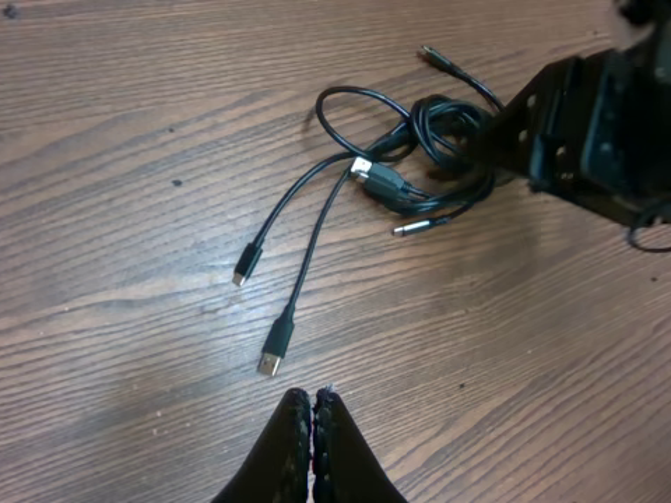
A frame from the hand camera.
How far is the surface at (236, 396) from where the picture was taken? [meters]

The camera is 0.299m from the surface at (236, 396).

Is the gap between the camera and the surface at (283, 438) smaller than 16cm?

Yes

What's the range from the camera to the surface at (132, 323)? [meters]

Close to 0.288m.

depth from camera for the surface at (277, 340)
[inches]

Roughly 12.3in.

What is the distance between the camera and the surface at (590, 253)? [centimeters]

The surface at (590, 253) sits about 41.8cm away.

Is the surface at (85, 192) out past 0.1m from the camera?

Yes

